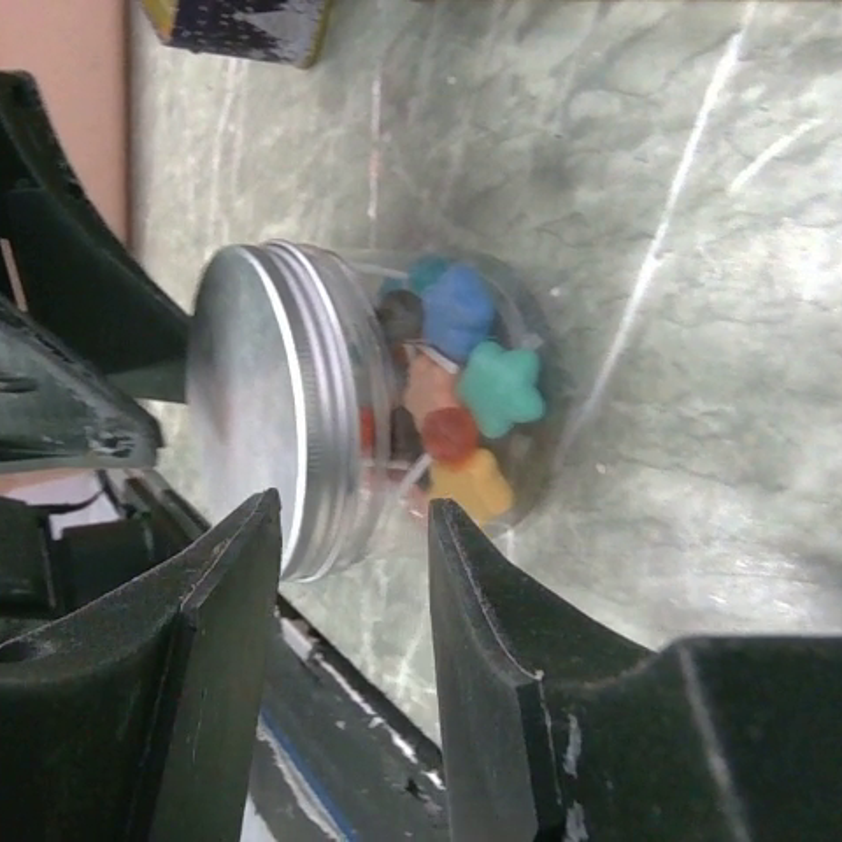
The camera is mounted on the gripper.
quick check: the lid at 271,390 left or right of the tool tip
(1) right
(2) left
(2)
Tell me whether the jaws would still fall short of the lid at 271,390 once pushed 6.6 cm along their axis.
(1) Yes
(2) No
(2)
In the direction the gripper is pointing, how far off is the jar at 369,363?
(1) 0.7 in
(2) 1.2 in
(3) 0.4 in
(2)
